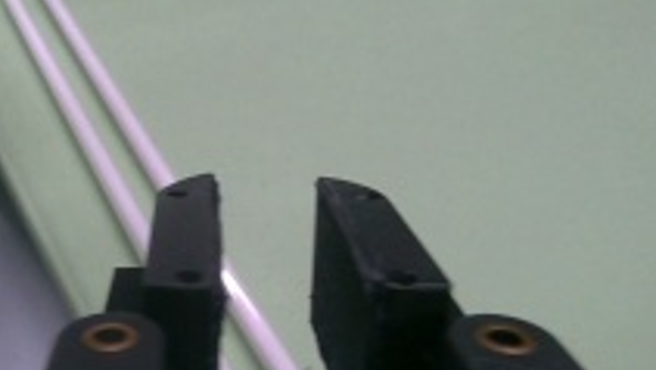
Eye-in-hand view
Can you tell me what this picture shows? A black two-fingered gripper is held open above a plain pale green surface crossed by a pair of thin pinkish-white strips.
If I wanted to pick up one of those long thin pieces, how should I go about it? First check that it's loose, then grip it gently across its narrow width.
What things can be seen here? Gripper fingers, green surface, two pale strips
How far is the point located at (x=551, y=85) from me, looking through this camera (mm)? 263 millimetres
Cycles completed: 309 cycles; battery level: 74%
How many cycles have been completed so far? 309 cycles
